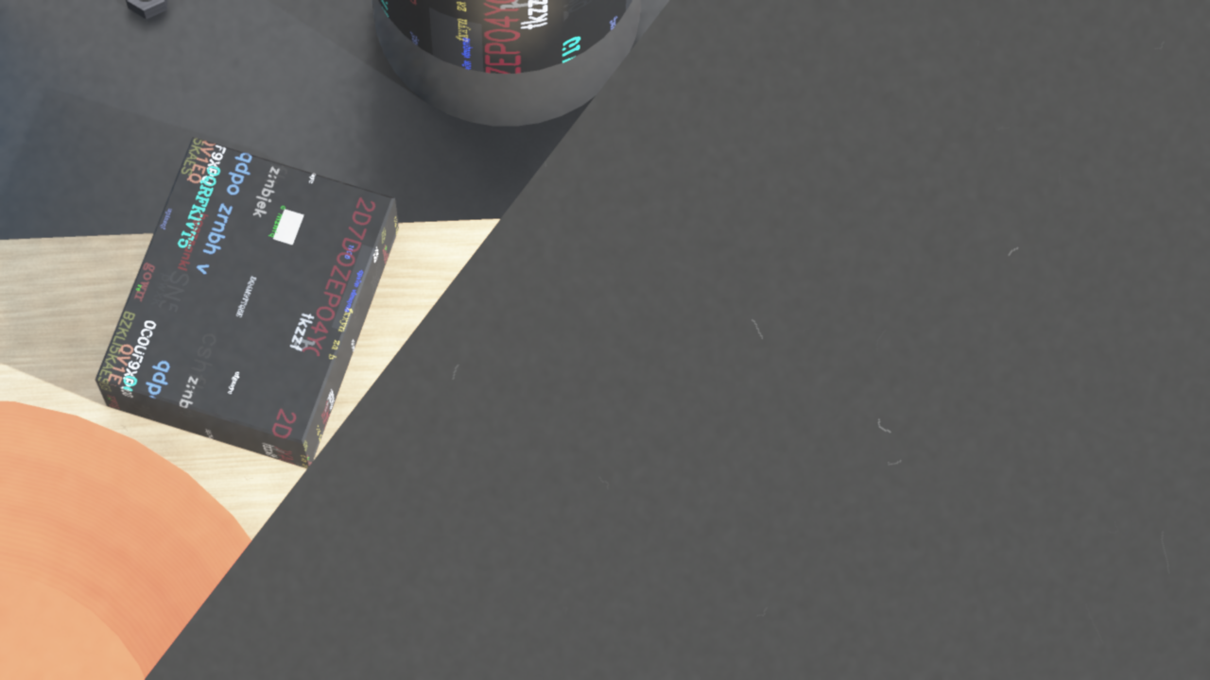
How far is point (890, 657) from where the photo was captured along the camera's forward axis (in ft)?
1.17

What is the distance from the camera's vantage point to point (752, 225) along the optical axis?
0.38 meters

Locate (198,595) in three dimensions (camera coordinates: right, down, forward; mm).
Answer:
(-122, 77, 861)

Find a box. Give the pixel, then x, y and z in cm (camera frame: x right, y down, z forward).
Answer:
[249,302], at (-10.9, -1.1, 87.9)

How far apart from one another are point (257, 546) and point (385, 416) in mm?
23

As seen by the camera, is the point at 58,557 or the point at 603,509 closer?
the point at 603,509

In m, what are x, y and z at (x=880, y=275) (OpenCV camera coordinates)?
(0.036, -0.008, 0.374)

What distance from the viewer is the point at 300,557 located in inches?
14.16

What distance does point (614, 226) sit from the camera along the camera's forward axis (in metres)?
0.38

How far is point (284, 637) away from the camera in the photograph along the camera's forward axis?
1.168 ft

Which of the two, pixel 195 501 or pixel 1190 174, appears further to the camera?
pixel 195 501

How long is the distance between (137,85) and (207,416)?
0.13 m

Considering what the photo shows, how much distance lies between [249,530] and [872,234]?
0.53 meters

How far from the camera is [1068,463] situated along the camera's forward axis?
1.201 ft

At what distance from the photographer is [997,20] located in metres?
0.39

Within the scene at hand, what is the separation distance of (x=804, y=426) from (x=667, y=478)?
0.062ft

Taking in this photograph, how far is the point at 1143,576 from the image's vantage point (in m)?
0.36
